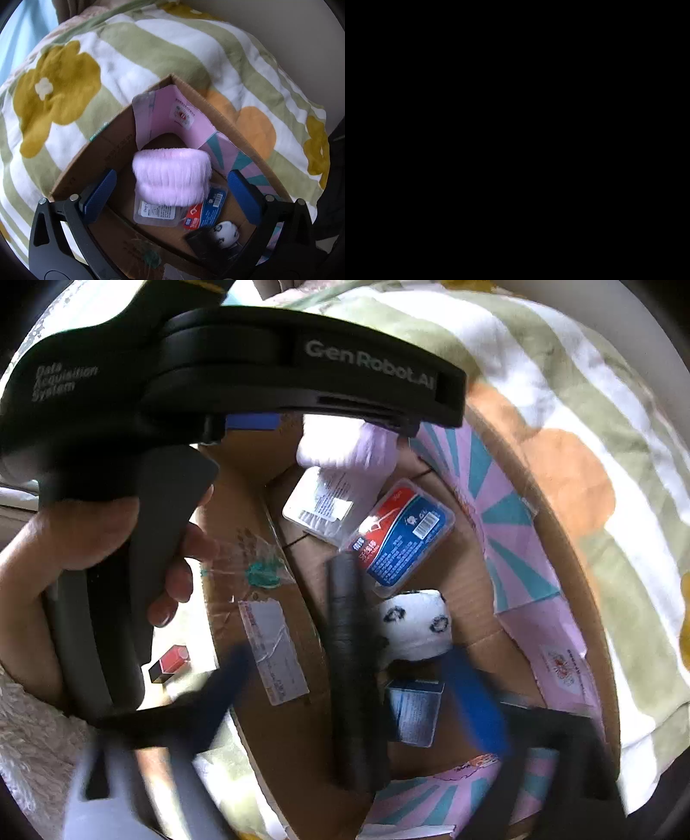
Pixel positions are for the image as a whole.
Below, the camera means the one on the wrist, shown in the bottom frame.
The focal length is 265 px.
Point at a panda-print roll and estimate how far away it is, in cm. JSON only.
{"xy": [416, 624], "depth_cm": 15.3}
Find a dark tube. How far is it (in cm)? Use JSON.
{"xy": [352, 667], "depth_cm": 15.8}
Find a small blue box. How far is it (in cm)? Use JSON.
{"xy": [416, 711], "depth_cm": 13.9}
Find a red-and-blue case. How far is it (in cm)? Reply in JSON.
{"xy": [407, 535], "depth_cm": 17.6}
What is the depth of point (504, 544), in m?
0.12
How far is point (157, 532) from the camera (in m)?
0.07
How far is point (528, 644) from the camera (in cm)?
12.4
